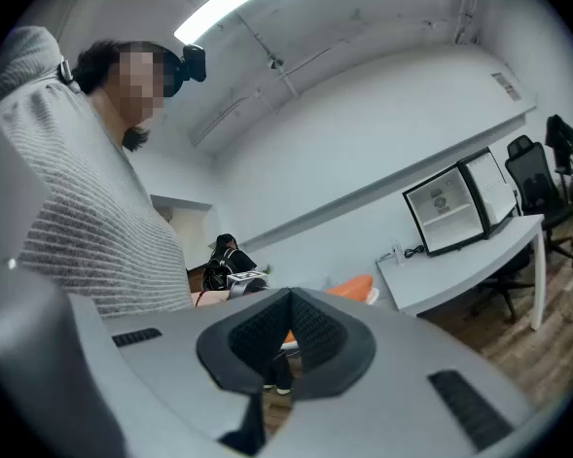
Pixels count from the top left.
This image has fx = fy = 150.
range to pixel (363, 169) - 49 in
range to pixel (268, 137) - 66 in
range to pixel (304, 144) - 58 in
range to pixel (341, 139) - 52 in
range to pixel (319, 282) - 58 in
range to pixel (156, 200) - 48 in
